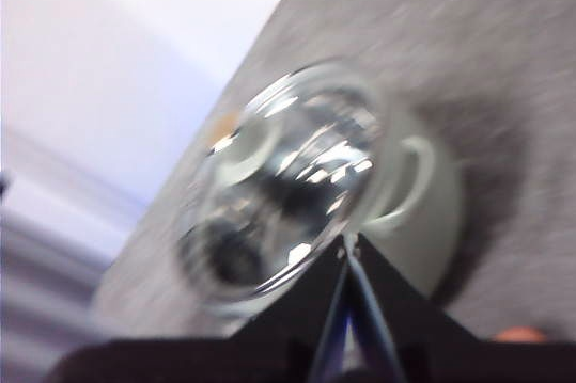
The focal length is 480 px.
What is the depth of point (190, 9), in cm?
107.6
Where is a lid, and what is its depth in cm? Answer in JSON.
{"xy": [276, 189], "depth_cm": 51.5}
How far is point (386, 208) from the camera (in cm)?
33.3
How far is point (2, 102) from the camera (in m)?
1.085
